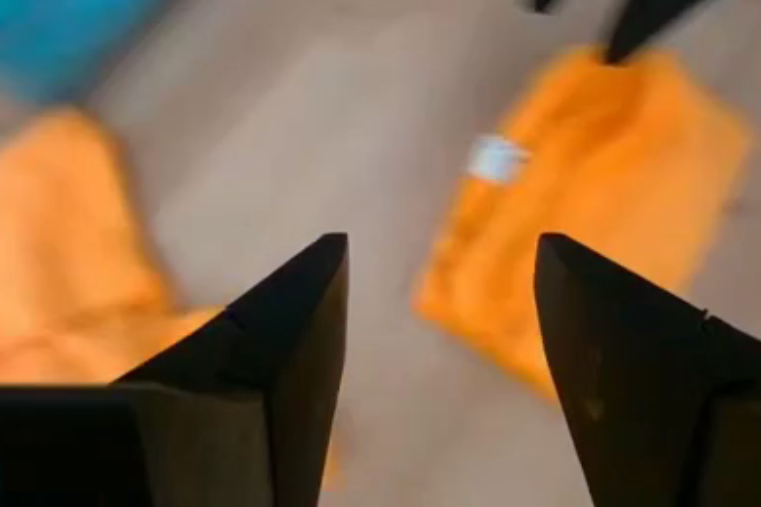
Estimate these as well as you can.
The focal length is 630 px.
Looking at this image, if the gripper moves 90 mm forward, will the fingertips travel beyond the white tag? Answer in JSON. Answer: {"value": false}
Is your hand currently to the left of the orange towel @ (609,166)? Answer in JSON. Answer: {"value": true}
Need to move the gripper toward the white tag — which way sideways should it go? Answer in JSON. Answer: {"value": "right"}
